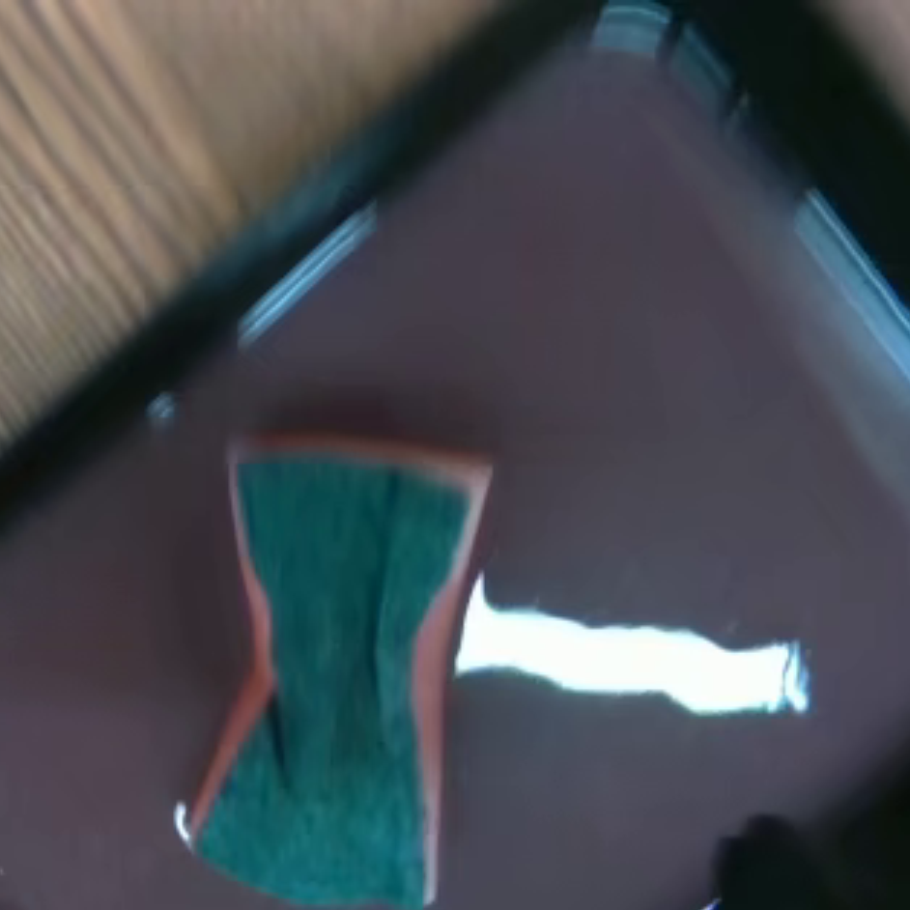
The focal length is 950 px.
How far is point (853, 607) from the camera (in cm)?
21.0
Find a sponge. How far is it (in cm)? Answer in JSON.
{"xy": [314, 821], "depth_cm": 18.7}
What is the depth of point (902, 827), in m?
0.206
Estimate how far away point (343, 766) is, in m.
0.187
